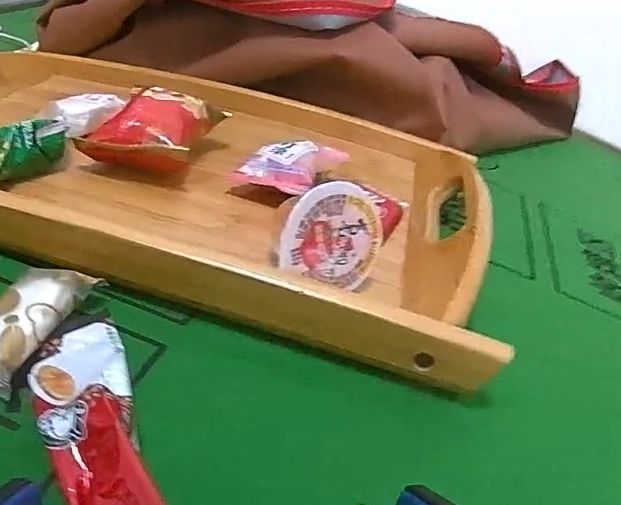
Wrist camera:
> what is distance of the point at (577,334) to the camera
I need it in inches. Roughly is fine. Number only.
12
> Farther one, the point at (232,170) or the point at (6,195)?
point at (232,170)
> Looking at this photo, what's the depth of the point at (443,456)? I need it in inches. Roughly is fine. Number only.
8
> Depth-wise, the point at (618,235) or the point at (452,429): which comes first?
point at (452,429)
> i need the depth for the point at (65,112)
I need it in inches. Roughly is fine. Number only.
13
